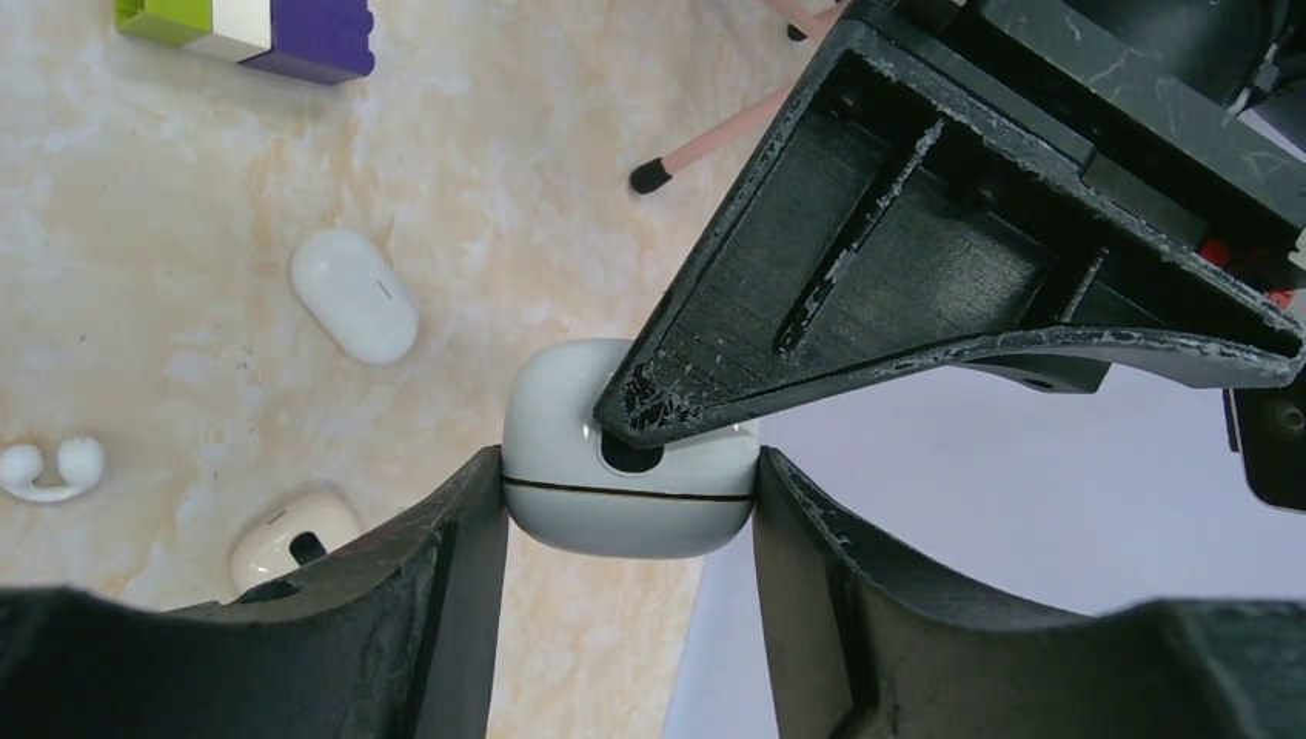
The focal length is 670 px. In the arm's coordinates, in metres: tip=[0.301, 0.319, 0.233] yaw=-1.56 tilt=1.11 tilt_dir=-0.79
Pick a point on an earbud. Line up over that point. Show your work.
Earbud: at (610, 499)
Going straight down, the gripper lands at: (208, 363)
Gap right in the picture ≈ -0.019 m, after correcting for the viewing angle (in raw pixels, the point is right of the landing spot)
Gap up in the picture ≈ 0.000 m
Picture right, in the arm's axes = (cos(yaw), sin(yaw)) = (cos(-1.56), sin(-1.56)) = (0.011, -1.000)
Picture up, in the arm's axes = (-sin(yaw), cos(yaw)) = (1.000, 0.011)
Move = gap right × picture right + gap up × picture up = -0.019 × (0.011, -1.000) + 0.000 × (1.000, 0.011) = (0.000, 0.019) m
Target = tip + move = (0.301, 0.319) + (0.000, 0.019) = (0.301, 0.338) m
Distance to move = √(0.000² + 0.019²) = 0.019 m
Lined up to begin with (within 0.02 m)? 0.019 < 0.02, so yes
